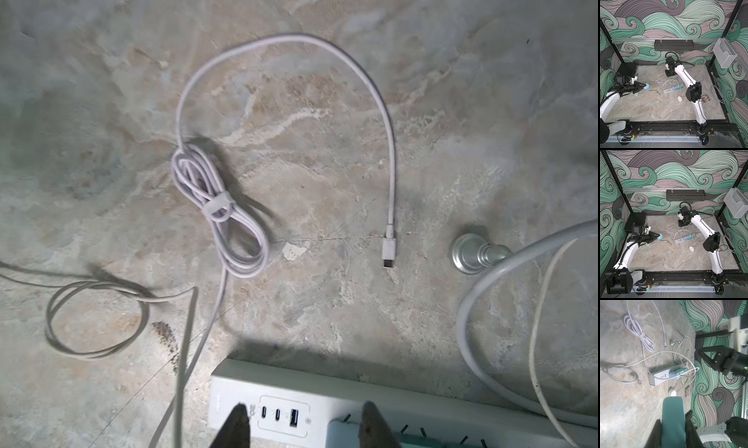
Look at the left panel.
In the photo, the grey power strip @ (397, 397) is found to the right of the gripper.
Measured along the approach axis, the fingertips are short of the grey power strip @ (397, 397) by 105mm.
